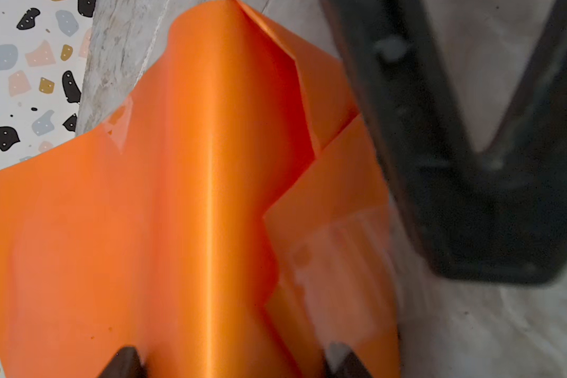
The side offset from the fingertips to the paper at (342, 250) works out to 1.1 in to the right.
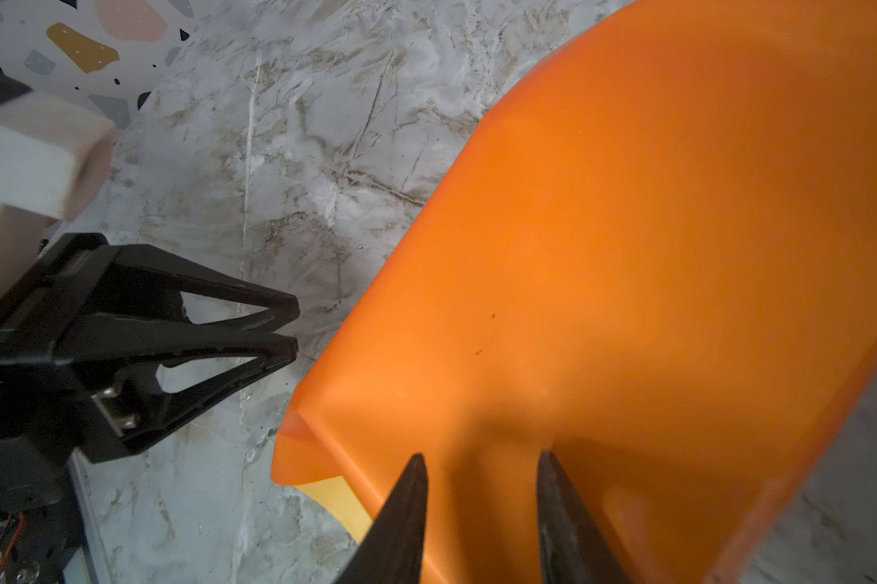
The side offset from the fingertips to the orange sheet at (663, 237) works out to 1.9 in to the right.
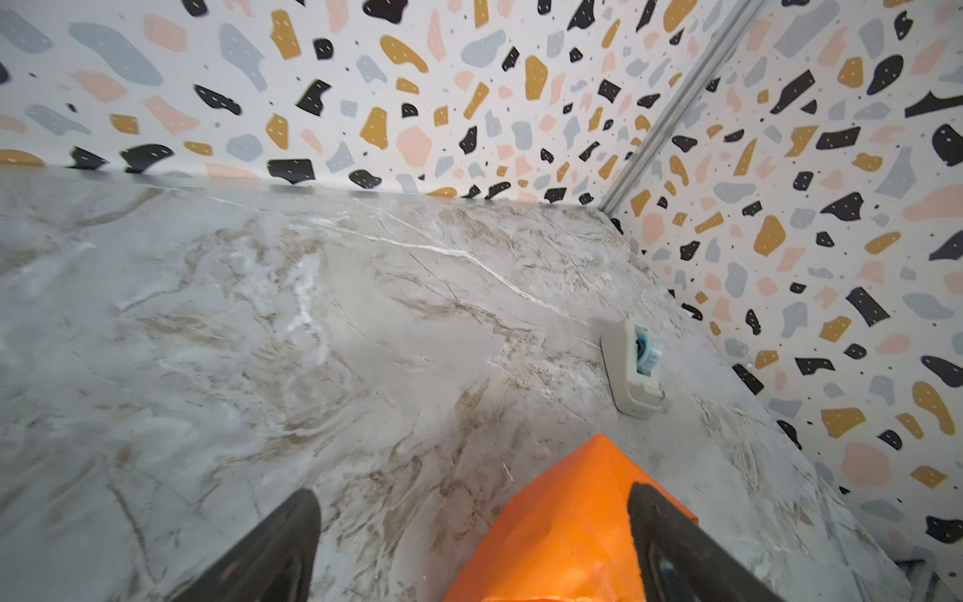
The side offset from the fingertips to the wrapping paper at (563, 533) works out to 1.8 in to the right.
